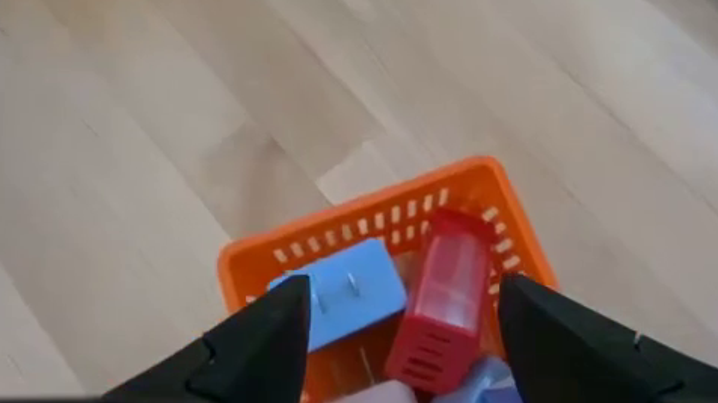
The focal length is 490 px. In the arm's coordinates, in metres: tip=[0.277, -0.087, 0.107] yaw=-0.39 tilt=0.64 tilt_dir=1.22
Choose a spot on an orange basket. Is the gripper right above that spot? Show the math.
Orange basket: at (382, 224)
Going straight down, the gripper lands at: (401, 317)
Offset right in the picture ≈ -0.006 m
Offset up in the picture ≈ 0.039 m
Picture right, in the arm's axes = (cos(yaw), sin(yaw)) = (cos(-0.39), sin(-0.39)) = (0.925, -0.380)
Picture up, in the arm's axes = (-sin(yaw), cos(yaw)) = (0.380, 0.925)
Move = offset right * picture right + offset up * picture up = -0.006 * (0.925, -0.380) + 0.039 * (0.380, 0.925) = (0.009, 0.038) m
New position = tip + move = (0.277, -0.087) + (0.009, 0.038) = (0.286, -0.049) m
Distance to move = sqrt(0.009^2 + 0.038^2) = 0.039 m
Lined up (within 0.02 m)? 0.039 >= 0.02, so no
